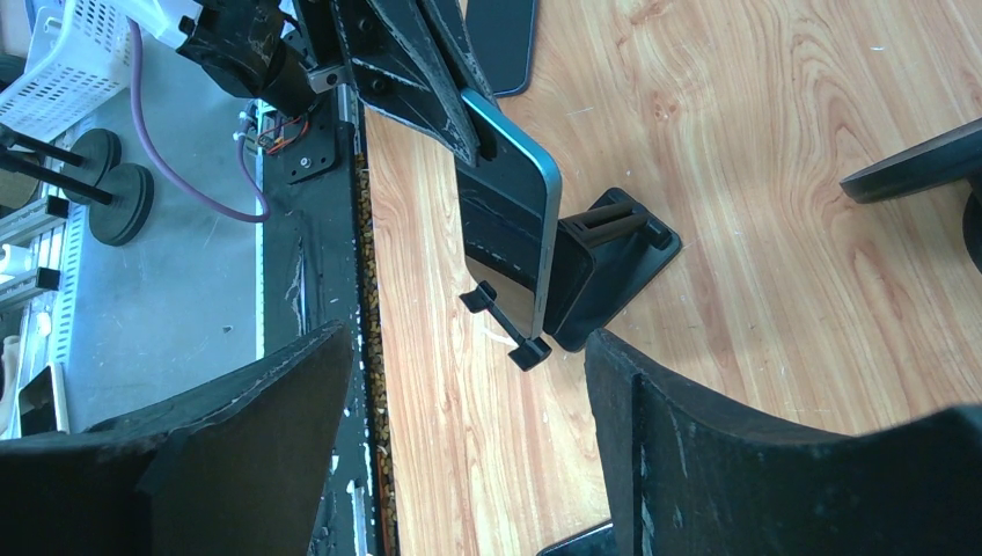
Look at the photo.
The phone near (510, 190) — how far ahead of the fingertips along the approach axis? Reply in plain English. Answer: To be level with the phone near (510, 190), the gripper must still advance 3.2 in.
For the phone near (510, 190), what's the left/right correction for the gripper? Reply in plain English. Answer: To line the gripper up with the phone near (510, 190), it needs to move 0.6 in to the right.
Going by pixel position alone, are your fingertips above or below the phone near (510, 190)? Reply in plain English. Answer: In the photo, the fingertips are below the phone near (510, 190).
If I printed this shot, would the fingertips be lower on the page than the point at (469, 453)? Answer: No.
